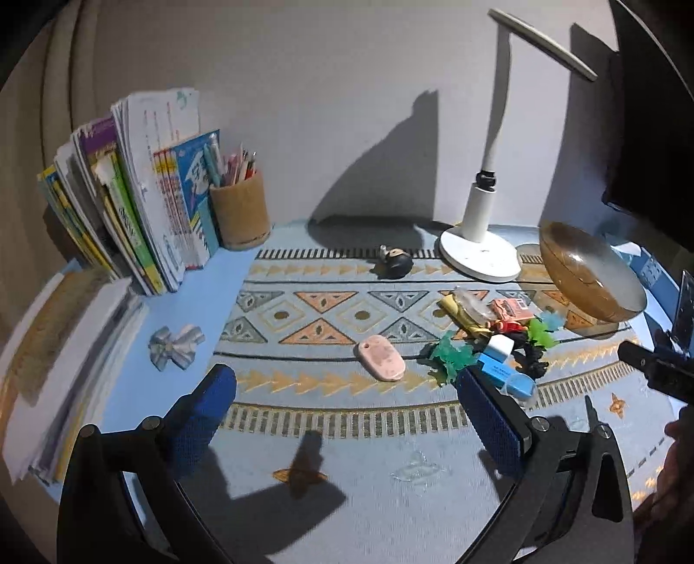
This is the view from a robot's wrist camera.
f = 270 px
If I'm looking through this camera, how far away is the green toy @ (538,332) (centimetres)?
Its depth is about 27.4 cm.
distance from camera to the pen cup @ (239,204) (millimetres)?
Roughly 392 mm from the viewpoint.
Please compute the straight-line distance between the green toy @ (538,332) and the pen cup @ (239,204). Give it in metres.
approx 0.476 m
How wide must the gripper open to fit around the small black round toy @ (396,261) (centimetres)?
I'd put it at 4.7 cm.
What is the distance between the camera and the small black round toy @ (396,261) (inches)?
14.2 in or so.
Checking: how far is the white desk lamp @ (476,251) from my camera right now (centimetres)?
40.8 cm.
